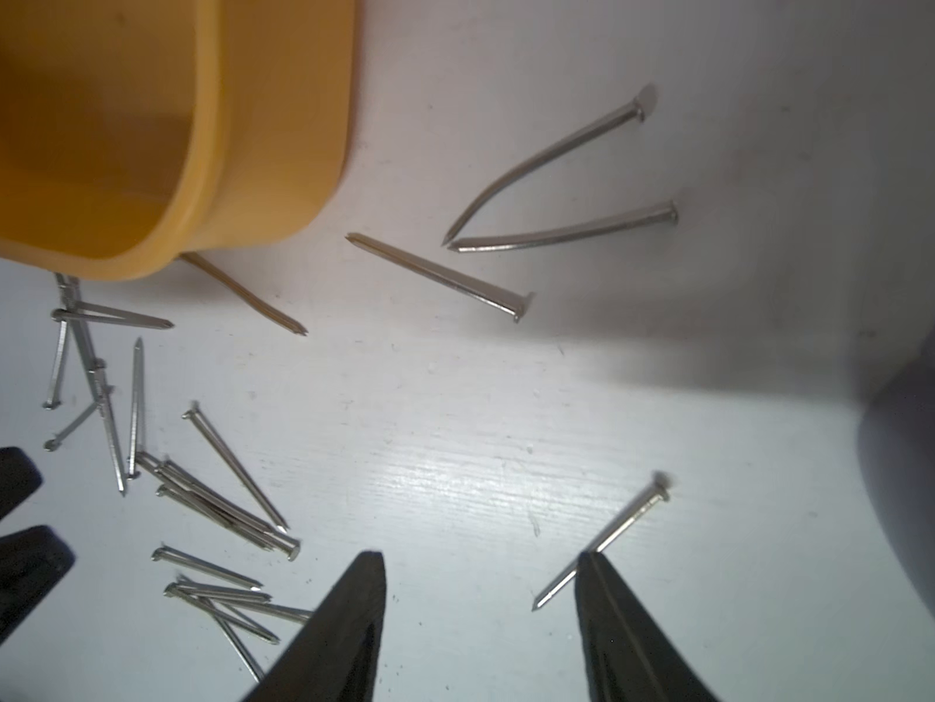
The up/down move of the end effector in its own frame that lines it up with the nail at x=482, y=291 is 1.6 inches up.
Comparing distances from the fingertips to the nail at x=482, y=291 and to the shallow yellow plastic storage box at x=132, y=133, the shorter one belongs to the nail.
